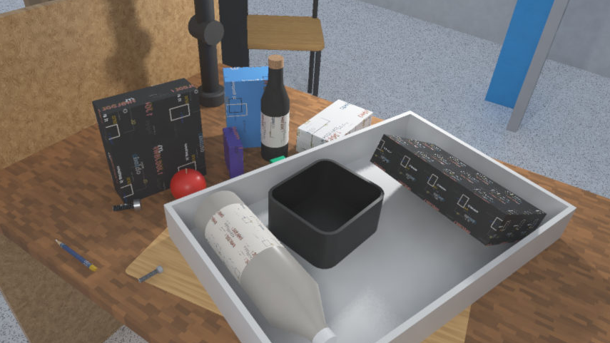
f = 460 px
(1) The box at pixel (x=151, y=137) closer than 140cm to the lens? Write 1 for yes and 0 for no.
Solution: 1
(2) How far does the box at pixel (x=151, y=137) sit from the bolt at pixel (x=129, y=206)?
Solution: 13.8cm
(3) Which of these two is further from the camera: point (x=327, y=190), point (x=347, y=314)?
Solution: Point (x=327, y=190)
(4) how far away is the bolt at pixel (x=129, y=206) from the camera in this shot
Solution: 84.6cm
(5) Point (x=167, y=200) or point (x=173, y=24), farther from camera?
Solution: Point (x=173, y=24)
